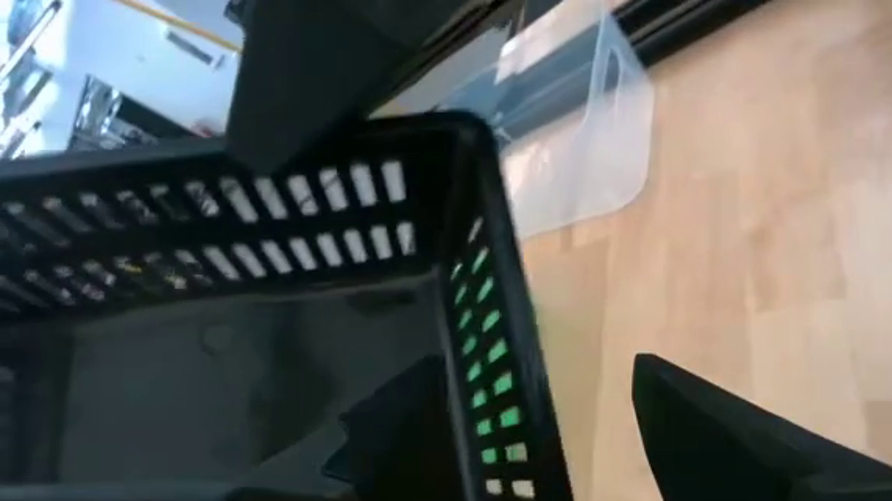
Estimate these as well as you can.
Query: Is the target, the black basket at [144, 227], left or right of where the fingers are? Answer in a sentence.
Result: Relative to the gripper, the black basket is on the left.
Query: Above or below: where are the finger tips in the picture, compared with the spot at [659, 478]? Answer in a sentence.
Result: The finger tips appear above the spot at [659, 478] in the picture.
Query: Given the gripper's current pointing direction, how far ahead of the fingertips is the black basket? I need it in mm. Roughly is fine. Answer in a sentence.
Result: Only counting the approach direction, the black basket is forward of the fingertip plane by 38 mm.
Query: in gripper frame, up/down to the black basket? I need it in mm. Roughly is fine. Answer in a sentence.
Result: The gripper's vertical error to the black basket, expressed in its own frame, is 23 mm up.
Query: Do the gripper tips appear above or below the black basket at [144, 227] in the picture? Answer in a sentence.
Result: In the picture, the gripper tips are below the black basket at [144, 227].
